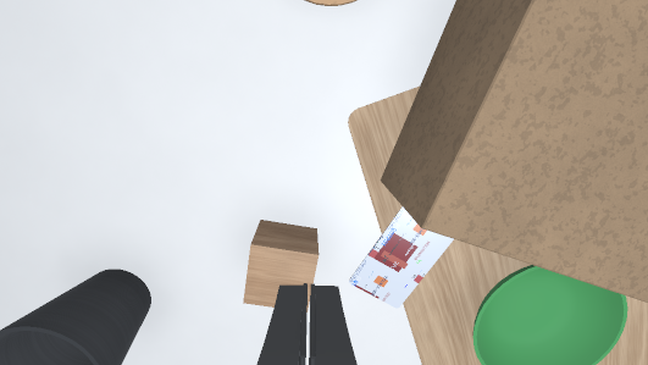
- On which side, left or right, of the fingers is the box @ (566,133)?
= right
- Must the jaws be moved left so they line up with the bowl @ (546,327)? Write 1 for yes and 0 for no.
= 0
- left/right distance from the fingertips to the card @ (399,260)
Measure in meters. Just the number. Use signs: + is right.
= +0.076
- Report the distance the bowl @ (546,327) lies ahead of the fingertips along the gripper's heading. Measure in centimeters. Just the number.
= 16.6
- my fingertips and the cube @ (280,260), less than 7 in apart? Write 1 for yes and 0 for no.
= 1
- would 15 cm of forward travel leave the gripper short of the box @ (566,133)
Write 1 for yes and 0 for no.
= 0
